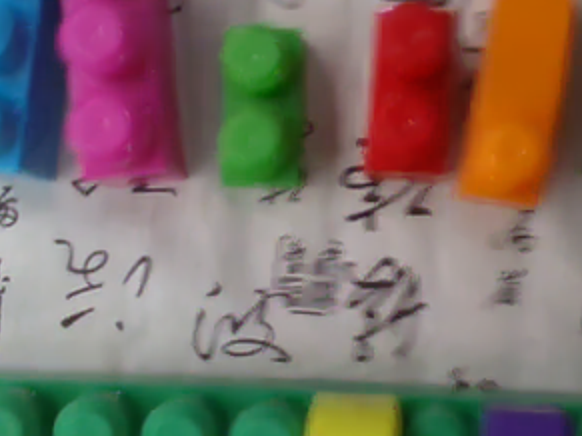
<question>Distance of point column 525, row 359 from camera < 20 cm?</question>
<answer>no</answer>
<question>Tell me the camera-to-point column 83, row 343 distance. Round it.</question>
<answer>Roughly 38 cm from the viewpoint.</answer>
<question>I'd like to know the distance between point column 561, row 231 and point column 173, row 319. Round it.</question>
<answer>16 cm</answer>
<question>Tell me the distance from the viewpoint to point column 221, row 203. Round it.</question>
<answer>Roughly 38 cm from the viewpoint.</answer>
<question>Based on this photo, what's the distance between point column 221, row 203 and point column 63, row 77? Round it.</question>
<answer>Around 8 cm.</answer>
